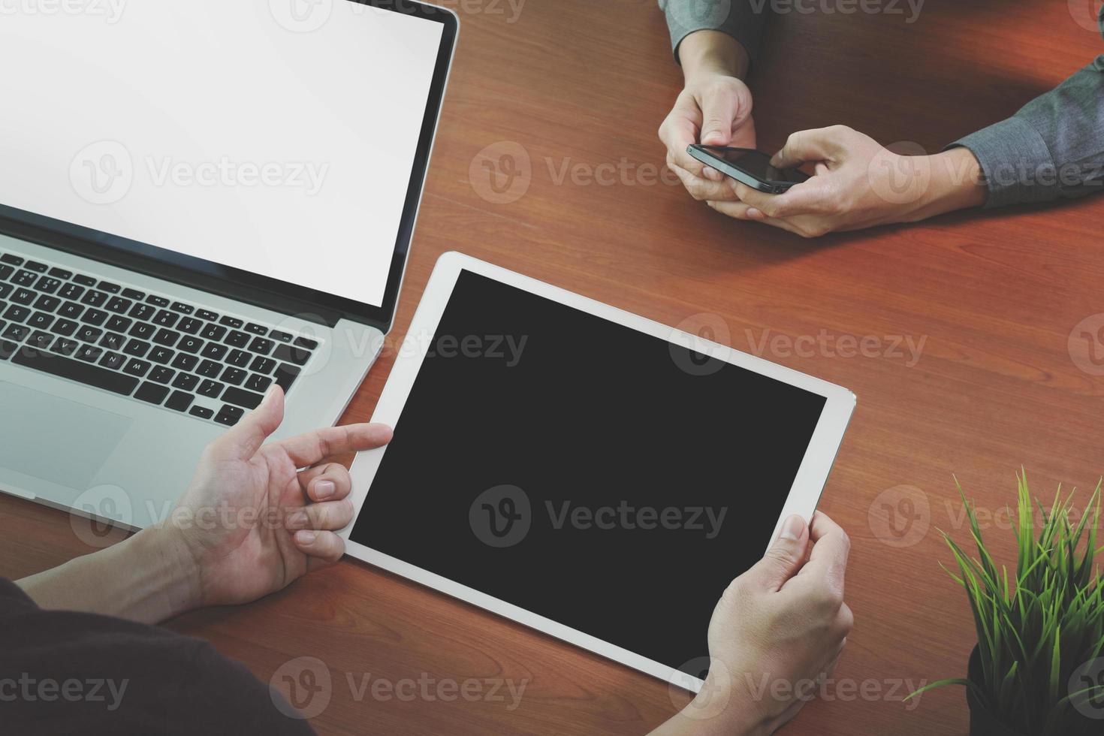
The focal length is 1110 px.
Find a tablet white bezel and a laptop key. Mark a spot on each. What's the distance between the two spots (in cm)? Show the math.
Tablet white bezel: at (650, 327), depth ≈ 81.4 cm
Laptop key: at (76, 371), depth ≈ 81.1 cm
Difference across the image ≈ 41.9 cm
Depth difference = 81.4 − 81.1 = 0.3 cm
Distance = √(difference across the image² + depth difference²) = √(41.9² + 0.3²) = 41.9 cm
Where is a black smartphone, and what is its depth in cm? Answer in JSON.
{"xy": [747, 167], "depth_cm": 91.6}
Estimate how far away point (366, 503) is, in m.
0.78
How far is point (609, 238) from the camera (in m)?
0.93
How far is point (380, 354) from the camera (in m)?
0.85
